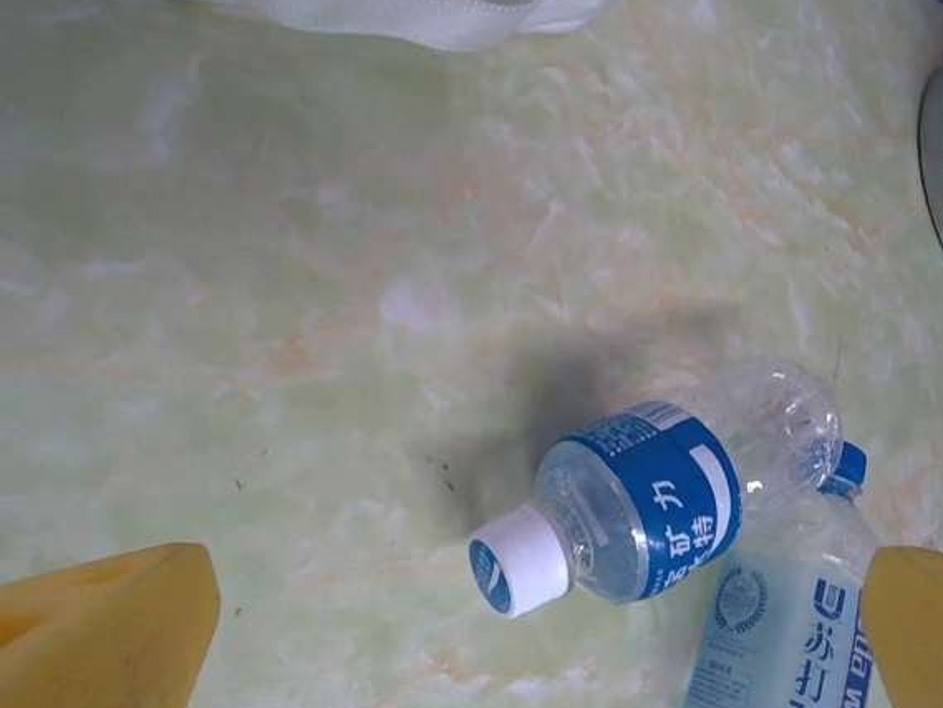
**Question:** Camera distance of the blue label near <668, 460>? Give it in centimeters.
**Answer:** 22 cm

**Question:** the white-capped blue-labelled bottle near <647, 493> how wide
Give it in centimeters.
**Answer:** 6 cm

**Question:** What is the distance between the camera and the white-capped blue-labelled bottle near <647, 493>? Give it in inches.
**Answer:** 8 in

